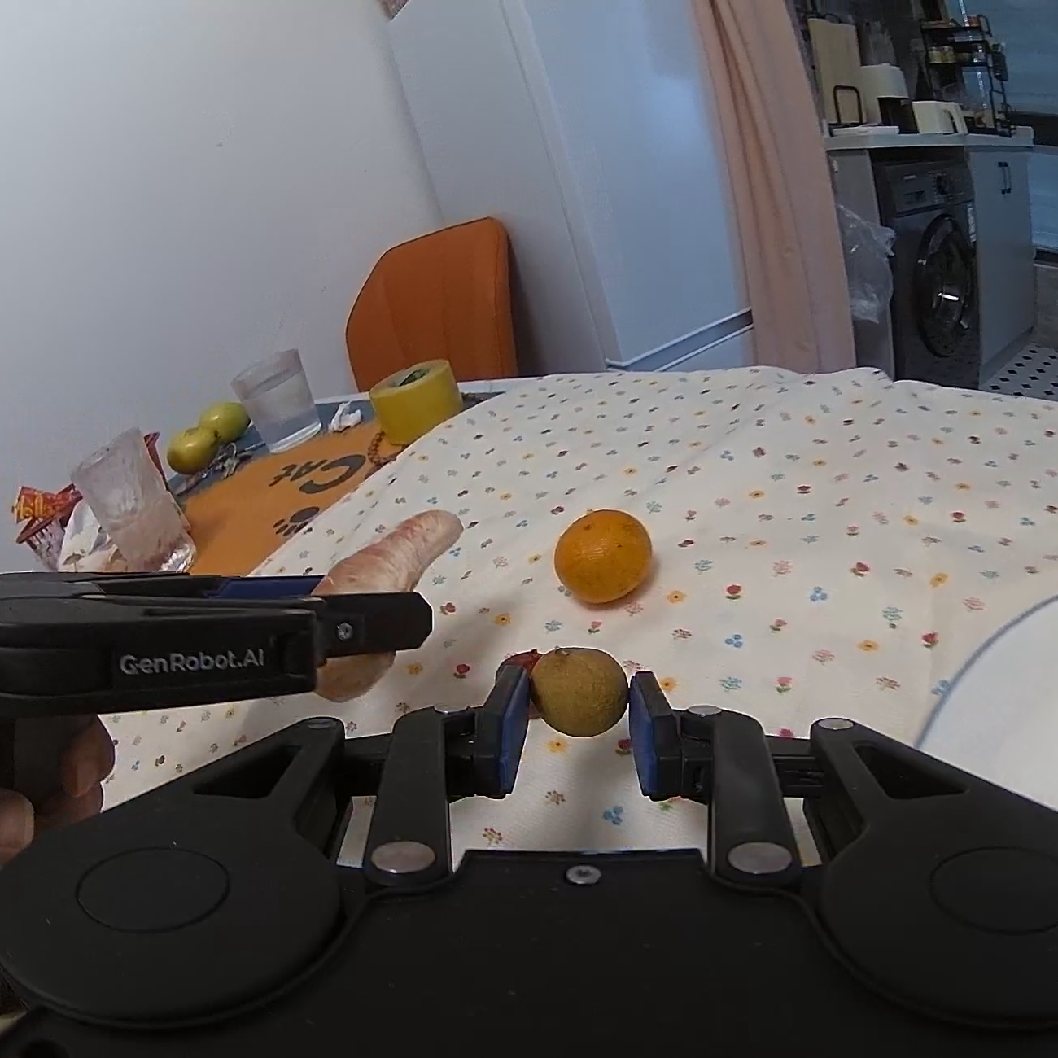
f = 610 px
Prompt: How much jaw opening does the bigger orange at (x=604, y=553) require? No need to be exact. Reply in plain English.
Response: Width-wise, the bigger orange at (x=604, y=553) comes in at 44 millimeters.

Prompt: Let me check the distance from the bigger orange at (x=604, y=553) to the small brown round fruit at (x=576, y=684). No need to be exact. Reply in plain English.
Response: Measured point to point, the bigger orange at (x=604, y=553) and the small brown round fruit at (x=576, y=684) are 127 millimeters apart.

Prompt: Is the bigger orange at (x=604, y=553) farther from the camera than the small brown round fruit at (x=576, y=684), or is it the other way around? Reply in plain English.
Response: Of the pair the bigger orange at (x=604, y=553) and the small brown round fruit at (x=576, y=684), the one farther out is the bigger orange.

